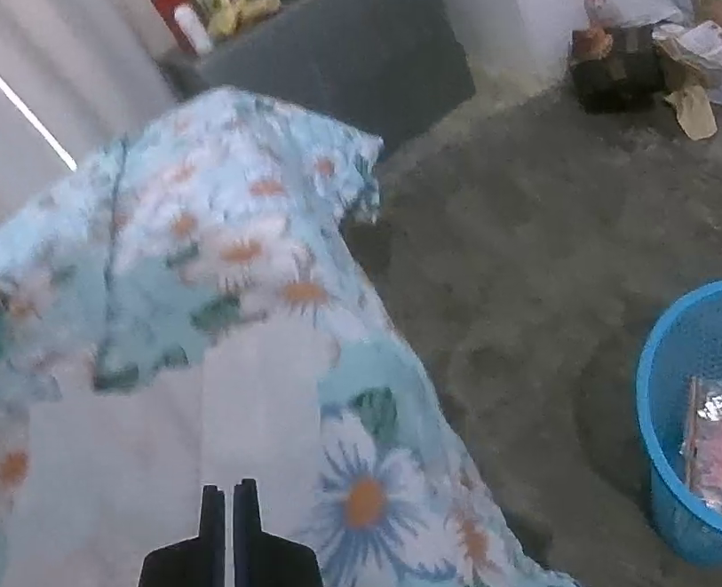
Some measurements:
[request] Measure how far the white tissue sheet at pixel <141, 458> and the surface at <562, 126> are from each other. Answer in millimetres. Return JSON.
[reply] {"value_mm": 1130}
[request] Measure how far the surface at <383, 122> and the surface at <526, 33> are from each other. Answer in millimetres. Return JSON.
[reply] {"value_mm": 417}
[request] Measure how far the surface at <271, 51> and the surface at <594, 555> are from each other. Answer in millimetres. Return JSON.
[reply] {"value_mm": 980}
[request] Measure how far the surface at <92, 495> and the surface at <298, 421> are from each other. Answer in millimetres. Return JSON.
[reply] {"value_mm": 93}
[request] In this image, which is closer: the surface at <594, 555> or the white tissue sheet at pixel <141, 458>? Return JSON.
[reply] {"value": "white tissue sheet at pixel <141, 458>"}
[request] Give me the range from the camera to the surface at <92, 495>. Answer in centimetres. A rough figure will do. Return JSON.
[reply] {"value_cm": 19}
